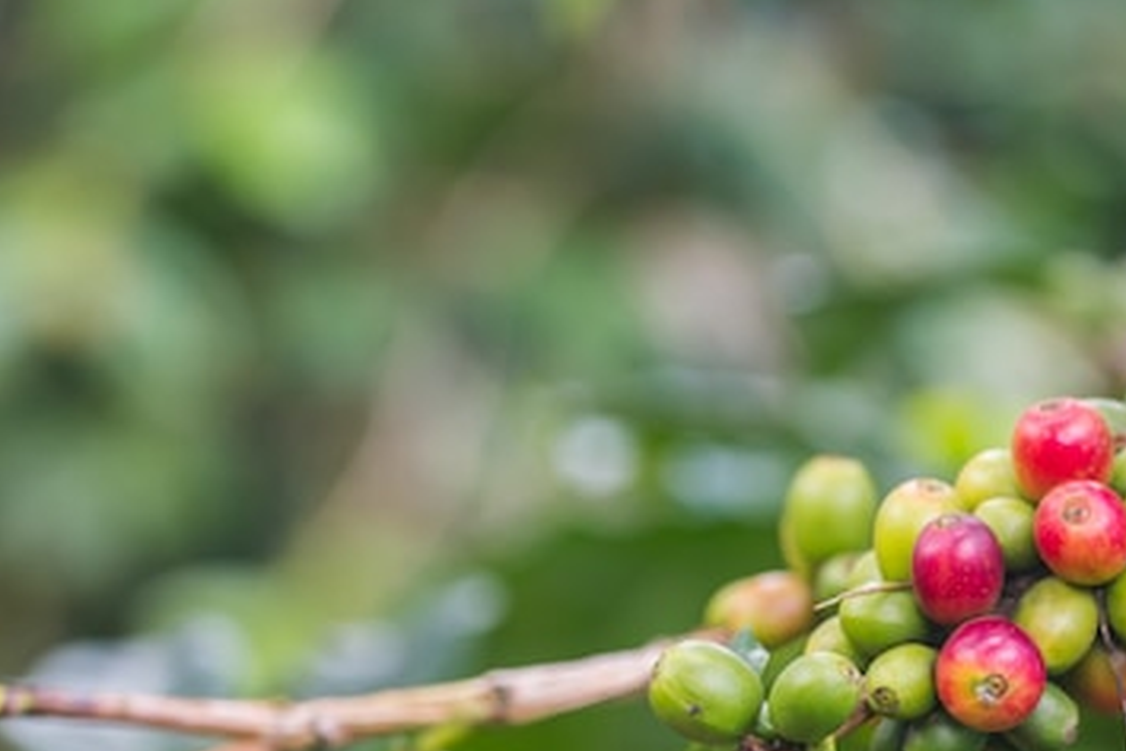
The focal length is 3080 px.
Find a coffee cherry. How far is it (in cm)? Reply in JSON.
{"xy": [825, 510], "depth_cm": 39.4}
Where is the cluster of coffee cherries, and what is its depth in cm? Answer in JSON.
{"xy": [1013, 574], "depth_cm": 35.7}
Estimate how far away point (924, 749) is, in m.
0.348
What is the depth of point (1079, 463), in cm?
35.2
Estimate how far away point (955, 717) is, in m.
0.343
